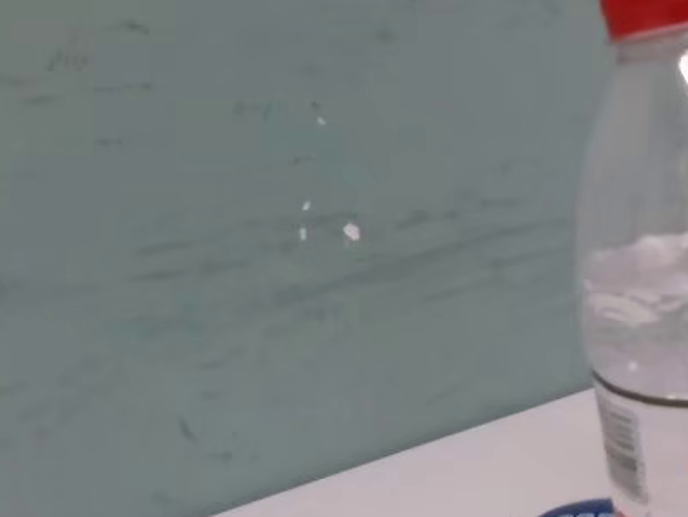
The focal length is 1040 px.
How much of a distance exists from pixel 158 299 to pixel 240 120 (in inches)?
3.73

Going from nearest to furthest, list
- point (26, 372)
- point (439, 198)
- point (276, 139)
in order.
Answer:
point (26, 372), point (276, 139), point (439, 198)

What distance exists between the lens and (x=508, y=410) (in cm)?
58.8

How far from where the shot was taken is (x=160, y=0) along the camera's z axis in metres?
0.481

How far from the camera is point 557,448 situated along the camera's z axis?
535 mm

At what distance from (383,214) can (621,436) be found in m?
0.294

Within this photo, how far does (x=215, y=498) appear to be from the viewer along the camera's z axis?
0.524 m

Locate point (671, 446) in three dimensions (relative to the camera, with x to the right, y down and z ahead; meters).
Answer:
(0.076, 0.044, 0.246)

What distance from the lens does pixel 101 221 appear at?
0.483 m

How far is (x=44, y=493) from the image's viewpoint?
48.9 cm

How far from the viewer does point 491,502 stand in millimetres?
487

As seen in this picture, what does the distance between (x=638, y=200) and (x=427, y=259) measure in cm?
30.7

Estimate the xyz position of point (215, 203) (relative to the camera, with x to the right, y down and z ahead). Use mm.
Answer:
(-62, -27, 504)

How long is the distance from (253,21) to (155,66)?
53 millimetres

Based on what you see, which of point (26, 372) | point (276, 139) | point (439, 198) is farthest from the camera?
point (439, 198)

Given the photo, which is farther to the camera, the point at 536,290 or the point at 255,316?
the point at 536,290

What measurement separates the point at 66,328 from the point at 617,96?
31.0cm

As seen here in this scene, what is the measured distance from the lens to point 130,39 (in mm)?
478

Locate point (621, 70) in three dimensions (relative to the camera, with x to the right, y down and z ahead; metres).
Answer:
(0.065, -0.044, 0.252)

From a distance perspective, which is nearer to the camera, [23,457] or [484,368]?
[23,457]

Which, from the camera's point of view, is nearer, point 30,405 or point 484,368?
point 30,405

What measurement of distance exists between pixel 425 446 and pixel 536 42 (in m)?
0.222

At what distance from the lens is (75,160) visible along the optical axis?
0.475 meters
